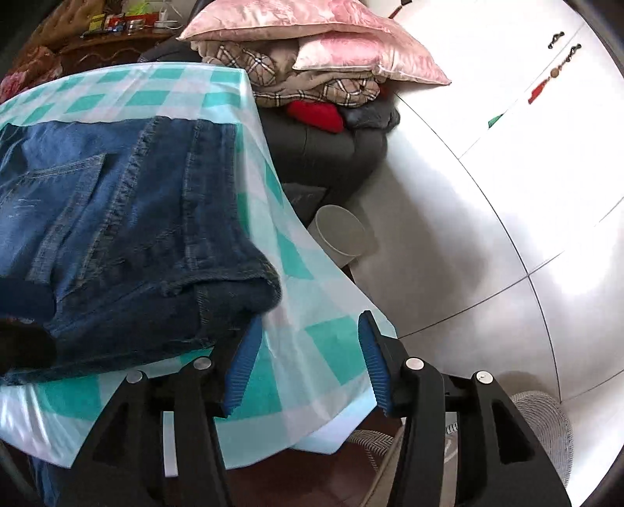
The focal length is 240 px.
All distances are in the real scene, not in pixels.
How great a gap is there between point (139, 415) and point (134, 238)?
0.105 metres

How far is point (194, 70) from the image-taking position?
0.297 m

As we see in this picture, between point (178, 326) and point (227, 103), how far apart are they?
30.7cm

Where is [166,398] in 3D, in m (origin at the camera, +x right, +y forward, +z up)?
(-0.051, 0.061, -0.048)

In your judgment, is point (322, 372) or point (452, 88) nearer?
point (322, 372)

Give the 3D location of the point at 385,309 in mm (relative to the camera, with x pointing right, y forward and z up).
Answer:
(284, 891, -198)

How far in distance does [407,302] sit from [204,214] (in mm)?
798

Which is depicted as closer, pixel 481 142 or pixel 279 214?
pixel 279 214

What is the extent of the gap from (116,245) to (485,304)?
2.531ft

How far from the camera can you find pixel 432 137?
0.658 meters

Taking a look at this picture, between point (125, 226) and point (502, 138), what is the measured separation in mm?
799

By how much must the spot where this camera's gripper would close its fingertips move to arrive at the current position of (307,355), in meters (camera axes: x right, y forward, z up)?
(-0.005, 0.028, -0.030)

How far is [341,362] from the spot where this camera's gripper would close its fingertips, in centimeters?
6.7

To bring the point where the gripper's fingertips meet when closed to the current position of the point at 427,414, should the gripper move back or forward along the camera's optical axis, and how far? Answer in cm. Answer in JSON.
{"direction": "back", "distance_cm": 7.8}

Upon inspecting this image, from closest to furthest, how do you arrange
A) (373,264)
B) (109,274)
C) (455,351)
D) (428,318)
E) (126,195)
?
1. (109,274)
2. (126,195)
3. (455,351)
4. (428,318)
5. (373,264)

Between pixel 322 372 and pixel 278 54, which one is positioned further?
pixel 278 54

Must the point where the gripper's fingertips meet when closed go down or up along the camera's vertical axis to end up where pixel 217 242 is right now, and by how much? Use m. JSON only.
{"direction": "up", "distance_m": 0.046}

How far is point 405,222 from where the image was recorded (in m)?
0.799

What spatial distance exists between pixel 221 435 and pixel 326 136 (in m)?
0.762

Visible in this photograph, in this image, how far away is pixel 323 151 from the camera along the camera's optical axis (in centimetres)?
70.1

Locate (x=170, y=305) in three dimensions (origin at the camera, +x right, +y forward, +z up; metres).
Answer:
(-0.070, 0.102, -0.023)

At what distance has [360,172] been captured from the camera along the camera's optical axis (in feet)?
2.720

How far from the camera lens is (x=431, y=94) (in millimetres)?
616

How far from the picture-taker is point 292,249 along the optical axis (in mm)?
275

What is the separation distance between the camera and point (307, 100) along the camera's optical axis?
60.9 cm

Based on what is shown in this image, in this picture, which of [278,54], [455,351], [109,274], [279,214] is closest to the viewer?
[109,274]

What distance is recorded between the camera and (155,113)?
20.9 centimetres
